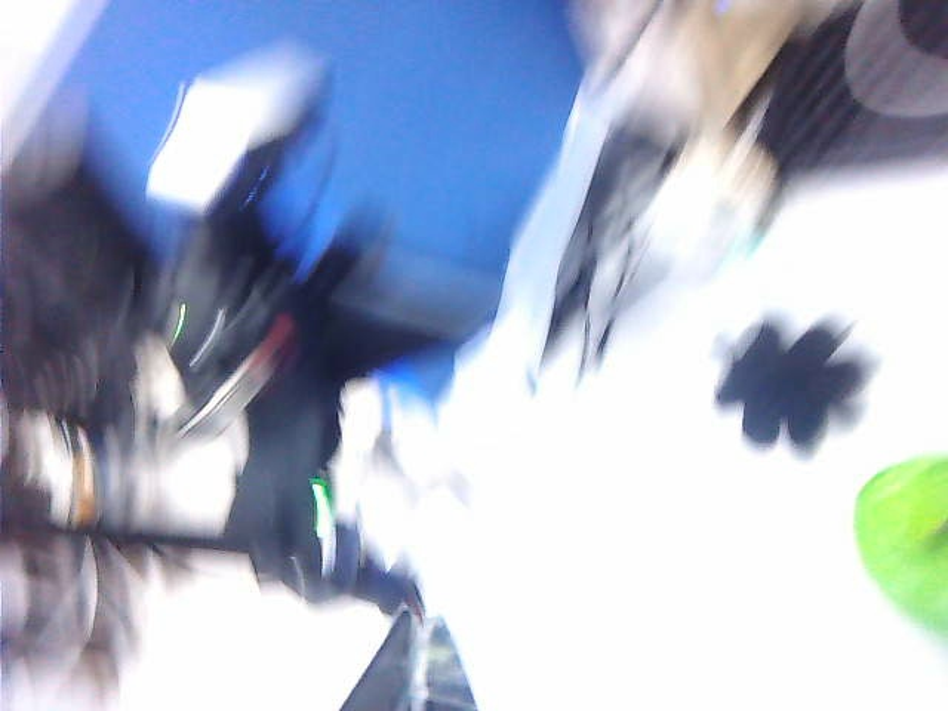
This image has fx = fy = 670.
> How far must the arm move sideways so the gripper is aligned with the apple seen at (904, 502)?
17.1 cm right
> 7.6 cm forward along the gripper axis — would that still leave it short of the apple seen at (904, 502)? Write 1 for yes and 0 for no.
1
